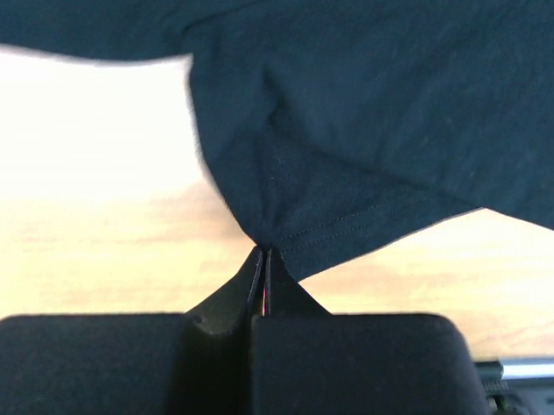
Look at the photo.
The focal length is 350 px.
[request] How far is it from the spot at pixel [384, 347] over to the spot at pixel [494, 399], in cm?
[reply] 29.4 centimetres
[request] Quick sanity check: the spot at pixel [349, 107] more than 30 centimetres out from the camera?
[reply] No
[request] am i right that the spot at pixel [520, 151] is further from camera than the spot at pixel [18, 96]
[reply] Yes
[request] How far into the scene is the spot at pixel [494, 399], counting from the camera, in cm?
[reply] 24.9 centimetres
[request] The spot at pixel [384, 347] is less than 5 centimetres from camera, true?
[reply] Yes
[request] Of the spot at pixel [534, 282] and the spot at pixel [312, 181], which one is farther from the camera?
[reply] The spot at pixel [534, 282]
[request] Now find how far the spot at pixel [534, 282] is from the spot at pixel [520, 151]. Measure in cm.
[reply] 9.4 centimetres
